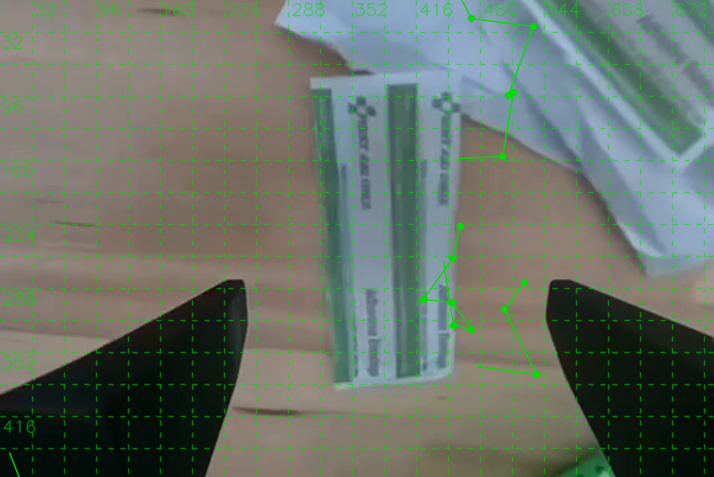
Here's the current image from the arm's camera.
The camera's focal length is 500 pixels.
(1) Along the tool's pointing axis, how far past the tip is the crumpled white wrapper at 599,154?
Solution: 2 centimetres.
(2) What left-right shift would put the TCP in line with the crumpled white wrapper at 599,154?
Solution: 5 centimetres right.
